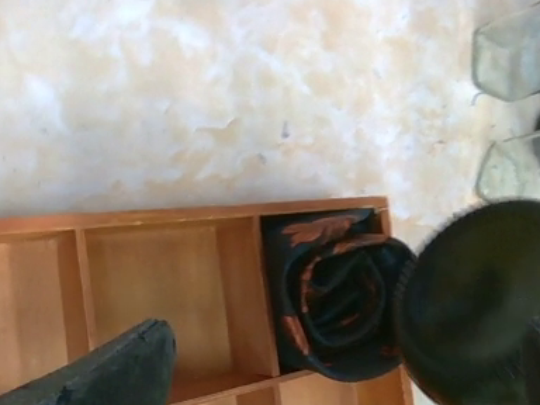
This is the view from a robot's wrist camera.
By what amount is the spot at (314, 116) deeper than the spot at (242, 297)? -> My estimate is 7.5 cm.
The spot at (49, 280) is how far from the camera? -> About 29.5 cm from the camera.
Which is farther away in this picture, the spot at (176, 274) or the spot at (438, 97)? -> Farther: the spot at (438, 97)
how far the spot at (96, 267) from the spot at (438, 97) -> approx 28.0 cm
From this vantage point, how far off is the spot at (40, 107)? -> 31.0 cm or so.
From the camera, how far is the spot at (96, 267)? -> 30.7 cm, roughly.
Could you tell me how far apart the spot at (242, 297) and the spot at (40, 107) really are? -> ~13.4 cm
